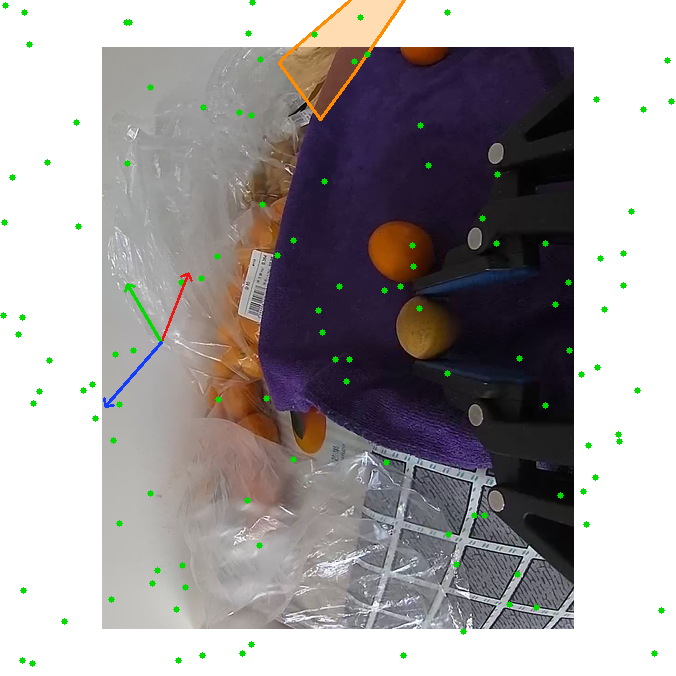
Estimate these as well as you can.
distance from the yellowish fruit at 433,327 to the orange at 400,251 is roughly 4.5cm
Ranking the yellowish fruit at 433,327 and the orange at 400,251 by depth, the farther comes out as the orange.
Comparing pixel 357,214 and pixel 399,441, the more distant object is pixel 357,214.
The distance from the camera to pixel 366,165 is 18.5cm.
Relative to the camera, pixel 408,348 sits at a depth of 11.4cm.
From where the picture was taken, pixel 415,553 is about 12.9cm away.
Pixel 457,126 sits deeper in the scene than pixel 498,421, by 6.7cm.
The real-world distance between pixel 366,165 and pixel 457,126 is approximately 7.5cm.
